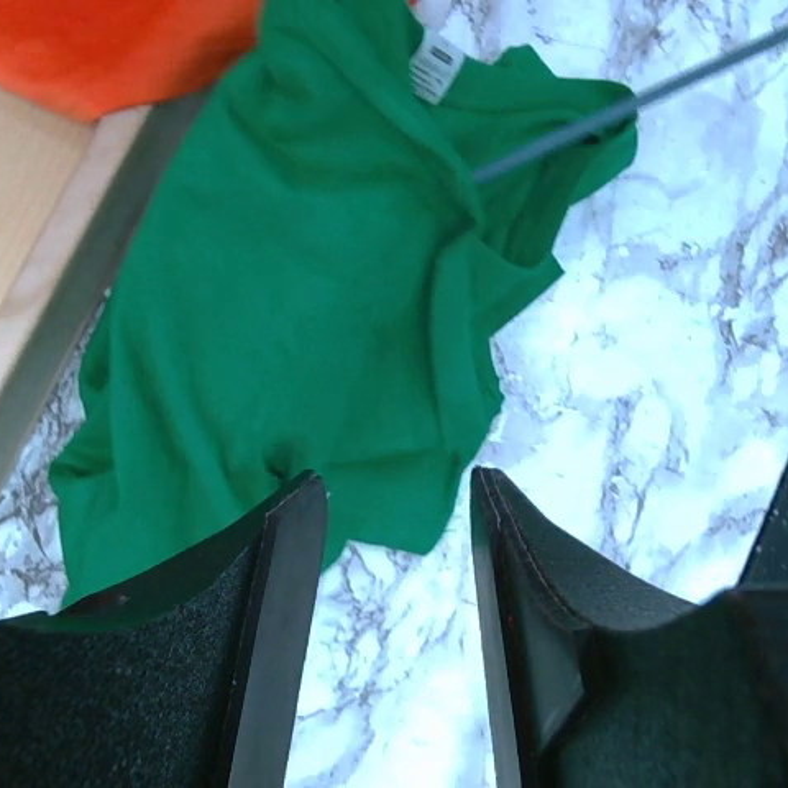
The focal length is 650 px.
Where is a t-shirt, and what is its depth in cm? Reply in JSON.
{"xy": [320, 278], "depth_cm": 27.1}
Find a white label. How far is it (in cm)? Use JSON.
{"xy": [439, 61], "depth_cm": 31.2}
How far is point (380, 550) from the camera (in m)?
0.353
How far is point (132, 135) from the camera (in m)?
0.286
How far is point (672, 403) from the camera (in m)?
0.383
